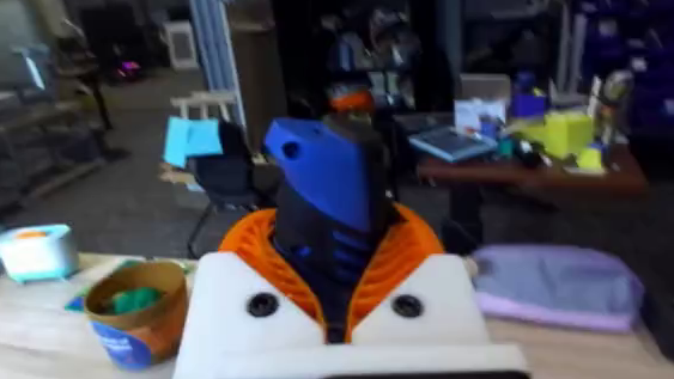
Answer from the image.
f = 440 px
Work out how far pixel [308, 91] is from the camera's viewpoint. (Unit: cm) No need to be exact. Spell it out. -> Four hundred thirty-eight centimetres
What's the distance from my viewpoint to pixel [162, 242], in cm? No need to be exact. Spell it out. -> Two hundred ninety-three centimetres
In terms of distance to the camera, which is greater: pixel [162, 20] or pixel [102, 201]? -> Pixel [162, 20]
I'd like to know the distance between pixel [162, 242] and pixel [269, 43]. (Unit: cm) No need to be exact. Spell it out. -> One hundred eighty-nine centimetres
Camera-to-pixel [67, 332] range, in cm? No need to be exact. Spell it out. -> Seventy-one centimetres
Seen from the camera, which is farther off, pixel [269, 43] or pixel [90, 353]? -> Pixel [269, 43]
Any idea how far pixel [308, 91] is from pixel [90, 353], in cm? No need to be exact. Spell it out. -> Three hundred ninety-three centimetres
